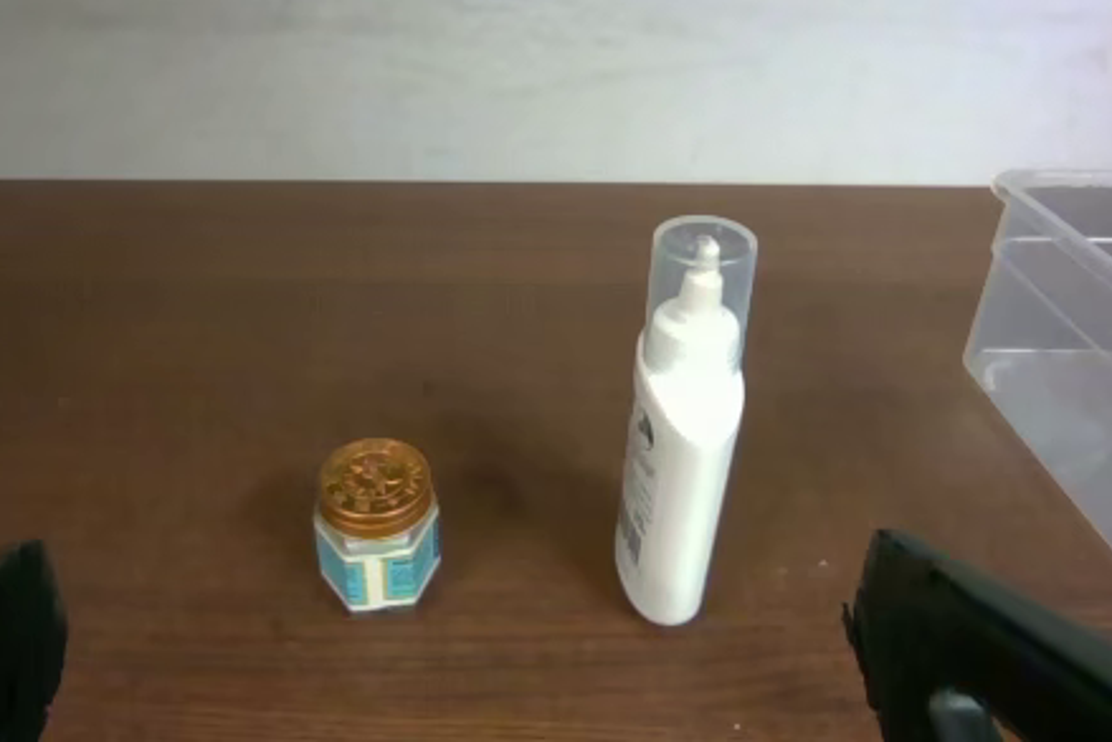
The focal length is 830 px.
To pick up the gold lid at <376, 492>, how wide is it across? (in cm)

3.8 cm

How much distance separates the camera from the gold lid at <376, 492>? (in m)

0.275 m

